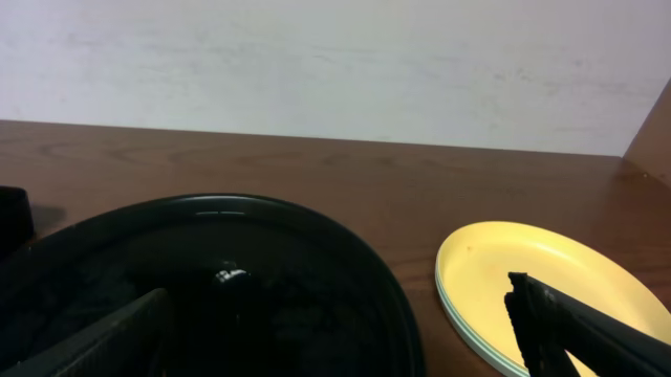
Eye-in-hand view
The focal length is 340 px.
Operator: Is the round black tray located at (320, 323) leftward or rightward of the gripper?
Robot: left
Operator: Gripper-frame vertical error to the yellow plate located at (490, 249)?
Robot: down 0.144 metres
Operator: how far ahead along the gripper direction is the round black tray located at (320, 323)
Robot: 0.138 metres
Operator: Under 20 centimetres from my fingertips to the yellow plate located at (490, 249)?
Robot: no
